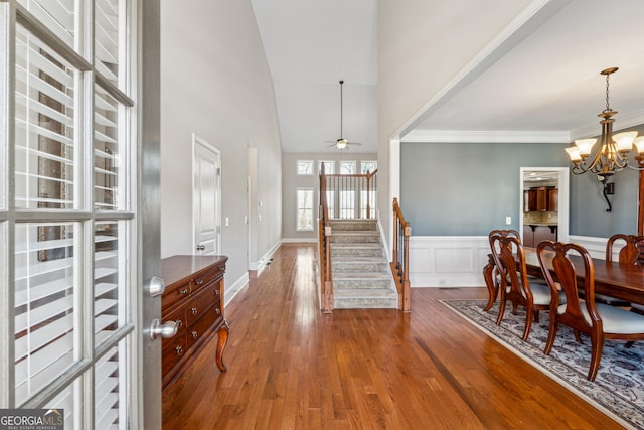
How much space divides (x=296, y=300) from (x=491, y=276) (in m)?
2.73

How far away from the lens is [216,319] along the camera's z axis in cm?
233

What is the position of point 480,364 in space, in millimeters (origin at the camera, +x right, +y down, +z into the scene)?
(1397, 1312, 2582)

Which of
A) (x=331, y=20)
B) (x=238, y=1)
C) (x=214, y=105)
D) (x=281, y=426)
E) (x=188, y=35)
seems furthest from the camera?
(x=331, y=20)

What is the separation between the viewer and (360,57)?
25.1ft

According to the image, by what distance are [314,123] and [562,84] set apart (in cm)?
796

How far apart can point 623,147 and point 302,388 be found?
13.1 feet

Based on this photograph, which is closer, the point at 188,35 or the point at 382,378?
the point at 382,378

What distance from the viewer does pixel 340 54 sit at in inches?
298

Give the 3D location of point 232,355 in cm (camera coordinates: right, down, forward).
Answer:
(-82, 130, 271)

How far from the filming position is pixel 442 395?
7.04ft

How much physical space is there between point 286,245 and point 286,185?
8.14 feet

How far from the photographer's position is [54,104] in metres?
0.58

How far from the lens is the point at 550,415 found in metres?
1.93

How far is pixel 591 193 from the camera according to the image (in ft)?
16.3

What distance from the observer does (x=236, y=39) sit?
16.1 feet

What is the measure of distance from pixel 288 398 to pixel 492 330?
2.44m

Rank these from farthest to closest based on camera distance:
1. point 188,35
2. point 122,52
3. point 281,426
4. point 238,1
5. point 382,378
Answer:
point 238,1 → point 188,35 → point 382,378 → point 281,426 → point 122,52

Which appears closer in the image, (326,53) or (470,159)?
(470,159)

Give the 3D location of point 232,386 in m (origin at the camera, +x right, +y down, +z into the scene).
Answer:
(-0.68, 1.31, 2.25)

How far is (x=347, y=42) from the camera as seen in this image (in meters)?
7.10

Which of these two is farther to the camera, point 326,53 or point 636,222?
point 326,53

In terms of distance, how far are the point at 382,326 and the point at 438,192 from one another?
2809 mm
